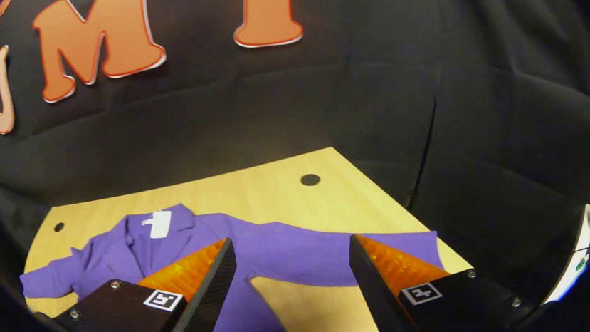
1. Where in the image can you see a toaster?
I can't tell, because I don't see any toaster.
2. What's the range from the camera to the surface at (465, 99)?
About 55.9 centimeters from the camera.
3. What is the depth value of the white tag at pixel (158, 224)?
46.7 centimeters, roughly.
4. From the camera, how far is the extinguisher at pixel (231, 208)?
The camera can't see the extinguisher from here.
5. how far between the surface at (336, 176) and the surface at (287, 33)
Close to 43.3 centimeters.
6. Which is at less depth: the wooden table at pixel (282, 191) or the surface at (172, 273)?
It's the surface at (172, 273).
